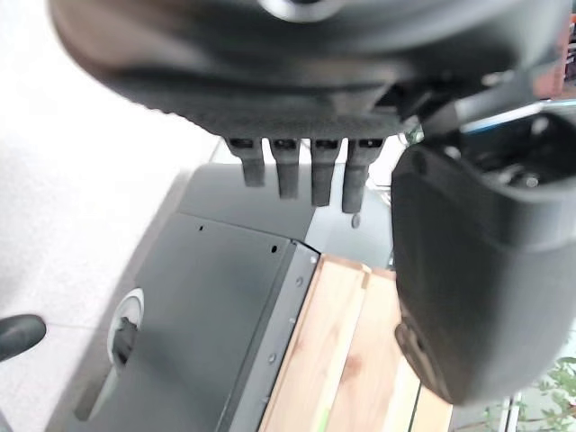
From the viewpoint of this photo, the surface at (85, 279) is 50.9 cm away.
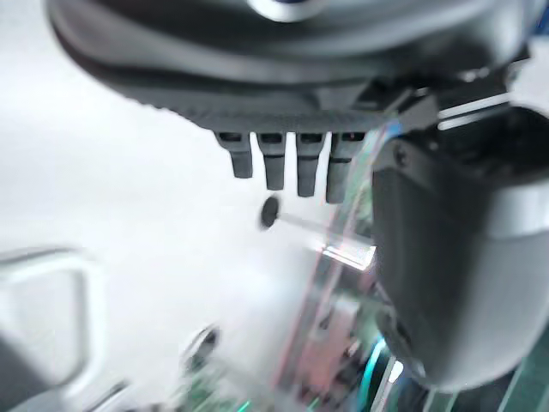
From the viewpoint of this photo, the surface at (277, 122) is 7.3 cm away.
